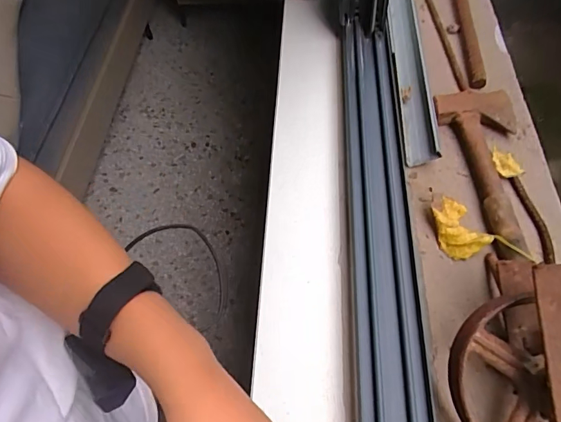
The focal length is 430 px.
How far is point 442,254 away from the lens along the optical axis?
560 millimetres

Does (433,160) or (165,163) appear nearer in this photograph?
(433,160)

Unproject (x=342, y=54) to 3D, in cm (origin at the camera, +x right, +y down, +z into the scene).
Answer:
(11.1, -28.0, 77.0)

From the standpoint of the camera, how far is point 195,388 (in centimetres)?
30.1

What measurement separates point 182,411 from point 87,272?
0.146 m

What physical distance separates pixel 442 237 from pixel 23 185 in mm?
470

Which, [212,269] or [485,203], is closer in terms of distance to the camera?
[485,203]

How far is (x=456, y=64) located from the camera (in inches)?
29.88

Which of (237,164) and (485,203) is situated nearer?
(485,203)

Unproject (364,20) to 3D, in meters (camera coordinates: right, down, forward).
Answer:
(0.151, -0.341, 0.770)

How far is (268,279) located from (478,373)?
0.851 ft

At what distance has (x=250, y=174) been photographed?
1733 millimetres

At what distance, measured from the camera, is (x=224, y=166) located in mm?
1785

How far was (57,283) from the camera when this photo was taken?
0.361m

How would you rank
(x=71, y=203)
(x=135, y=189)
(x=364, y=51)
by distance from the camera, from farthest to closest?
(x=135, y=189) > (x=364, y=51) > (x=71, y=203)

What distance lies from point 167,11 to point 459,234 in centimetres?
218.2

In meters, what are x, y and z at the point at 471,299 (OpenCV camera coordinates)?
(0.234, 0.108, 0.530)

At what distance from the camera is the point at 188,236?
1.591 meters

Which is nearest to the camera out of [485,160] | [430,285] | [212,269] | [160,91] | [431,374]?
[431,374]

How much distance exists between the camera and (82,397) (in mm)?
403

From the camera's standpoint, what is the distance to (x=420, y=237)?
0.576m

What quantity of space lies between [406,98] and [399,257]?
0.292m

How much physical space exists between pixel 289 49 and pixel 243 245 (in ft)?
2.949
